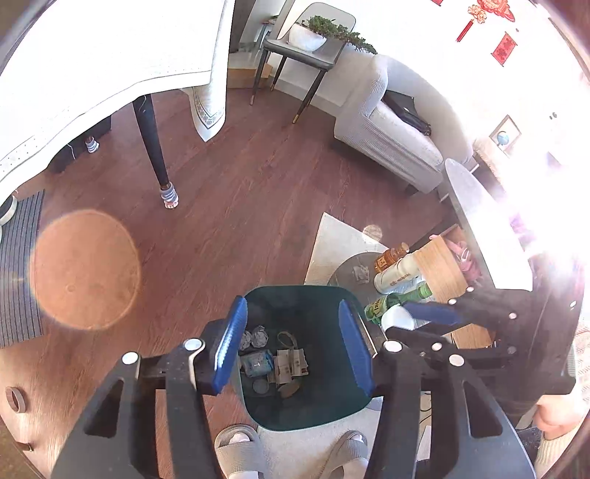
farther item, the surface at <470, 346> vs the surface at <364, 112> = The surface at <364, 112>
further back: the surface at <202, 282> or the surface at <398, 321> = The surface at <202, 282>
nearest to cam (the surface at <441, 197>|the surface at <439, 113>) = The surface at <439, 113>
